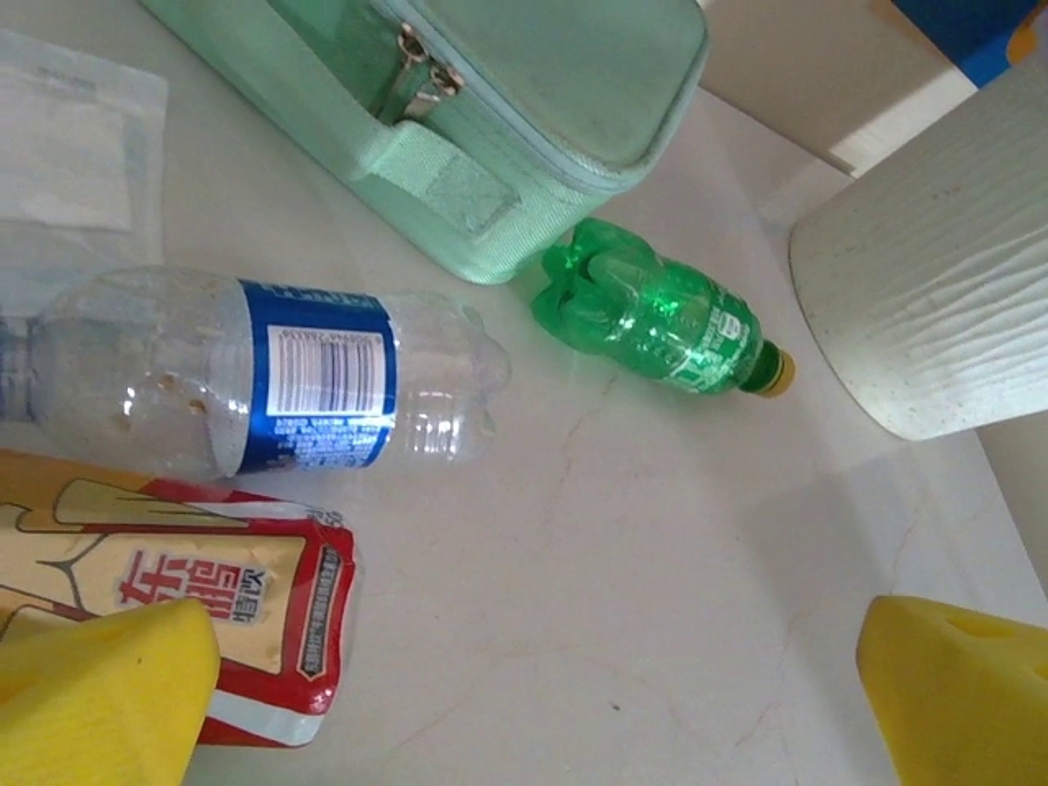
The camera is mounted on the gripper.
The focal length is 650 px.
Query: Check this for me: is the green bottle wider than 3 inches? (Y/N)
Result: N.
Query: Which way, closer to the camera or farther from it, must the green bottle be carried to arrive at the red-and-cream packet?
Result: closer
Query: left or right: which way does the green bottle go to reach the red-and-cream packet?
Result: left
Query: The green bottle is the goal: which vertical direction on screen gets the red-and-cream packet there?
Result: up
